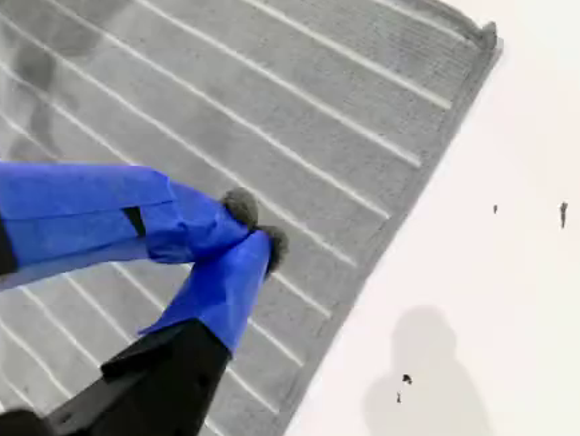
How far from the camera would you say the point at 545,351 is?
8.3 inches
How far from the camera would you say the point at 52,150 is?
13.6 inches
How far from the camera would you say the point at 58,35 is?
13.8 inches
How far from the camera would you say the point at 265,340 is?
10.8 inches
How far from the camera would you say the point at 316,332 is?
10.3 inches
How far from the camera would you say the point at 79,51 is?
13.4 inches
